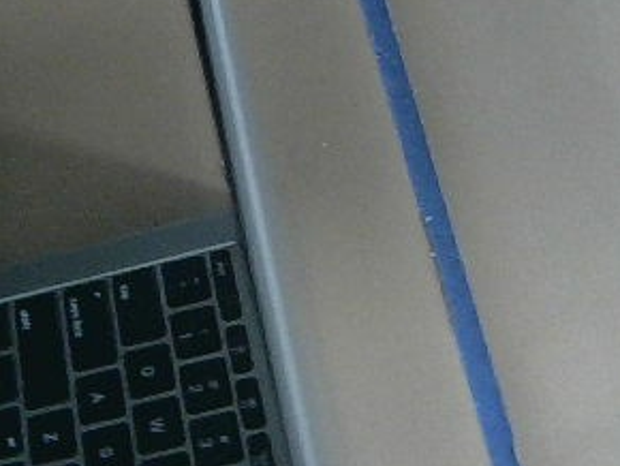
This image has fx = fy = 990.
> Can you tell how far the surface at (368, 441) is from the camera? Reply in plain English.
The camera is separated from the surface at (368, 441) by 0.344 meters.
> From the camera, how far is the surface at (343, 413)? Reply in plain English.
The surface at (343, 413) sits 0.347 meters from the camera.
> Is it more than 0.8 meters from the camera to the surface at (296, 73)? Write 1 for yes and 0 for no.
0
